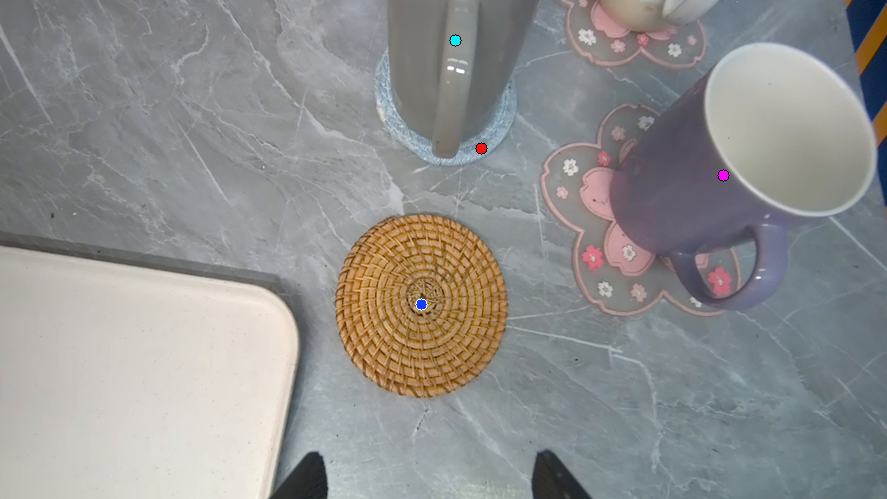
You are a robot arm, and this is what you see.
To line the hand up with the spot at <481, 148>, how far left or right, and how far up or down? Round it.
Right 0.04 m, then up 0.05 m.
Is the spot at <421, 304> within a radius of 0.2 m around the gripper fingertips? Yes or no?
Yes.
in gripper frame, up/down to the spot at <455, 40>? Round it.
Up 0.10 m.
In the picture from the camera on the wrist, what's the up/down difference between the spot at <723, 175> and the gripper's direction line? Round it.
Up 0.05 m.
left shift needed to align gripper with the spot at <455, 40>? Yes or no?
No.
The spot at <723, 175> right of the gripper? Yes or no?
Yes.
